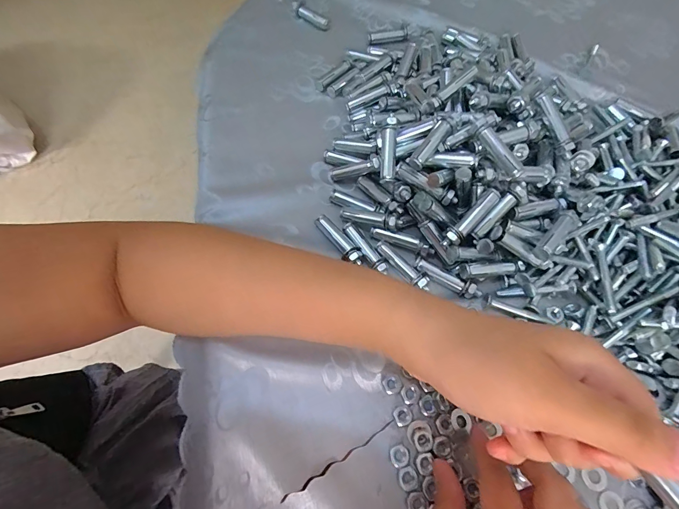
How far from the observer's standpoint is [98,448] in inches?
13.68

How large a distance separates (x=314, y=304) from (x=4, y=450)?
20.3 centimetres

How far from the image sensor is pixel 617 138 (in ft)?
1.097

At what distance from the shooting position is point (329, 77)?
357 millimetres

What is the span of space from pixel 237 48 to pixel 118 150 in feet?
3.603

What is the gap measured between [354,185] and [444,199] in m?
0.082

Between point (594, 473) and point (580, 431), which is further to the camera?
point (594, 473)

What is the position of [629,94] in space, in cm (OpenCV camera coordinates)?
(31.5, -17.3, 36.7)

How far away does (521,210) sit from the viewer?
0.265 m

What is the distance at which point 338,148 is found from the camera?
31.6 centimetres

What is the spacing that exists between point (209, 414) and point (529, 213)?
28.5 centimetres

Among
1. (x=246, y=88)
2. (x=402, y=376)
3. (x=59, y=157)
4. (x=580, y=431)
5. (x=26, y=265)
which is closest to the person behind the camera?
(x=580, y=431)

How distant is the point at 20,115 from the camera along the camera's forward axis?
121.0 cm

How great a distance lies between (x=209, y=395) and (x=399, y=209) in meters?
0.204

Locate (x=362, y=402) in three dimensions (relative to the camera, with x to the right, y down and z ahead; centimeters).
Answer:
(1.7, 10.5, 24.1)

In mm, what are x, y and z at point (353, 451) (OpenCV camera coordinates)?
(10, 133, 229)

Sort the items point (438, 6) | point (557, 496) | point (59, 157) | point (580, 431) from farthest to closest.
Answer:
point (59, 157)
point (438, 6)
point (557, 496)
point (580, 431)

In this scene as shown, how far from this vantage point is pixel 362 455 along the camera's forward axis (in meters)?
0.228

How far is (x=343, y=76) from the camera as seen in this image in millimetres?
358

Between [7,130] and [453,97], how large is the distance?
138.6cm

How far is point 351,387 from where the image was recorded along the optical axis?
245 millimetres

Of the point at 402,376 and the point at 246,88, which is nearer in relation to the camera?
the point at 402,376

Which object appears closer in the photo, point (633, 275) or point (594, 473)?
point (594, 473)
